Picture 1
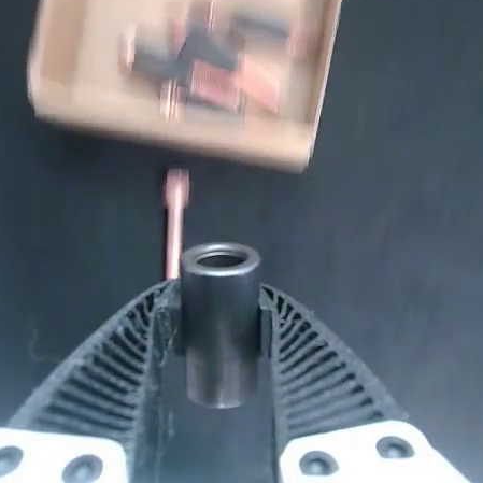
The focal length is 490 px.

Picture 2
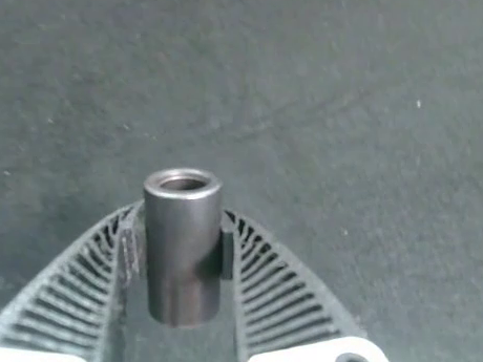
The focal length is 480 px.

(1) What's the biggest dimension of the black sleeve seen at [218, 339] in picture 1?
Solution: 4.2 cm
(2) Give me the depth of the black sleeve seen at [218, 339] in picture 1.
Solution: 11.9 cm
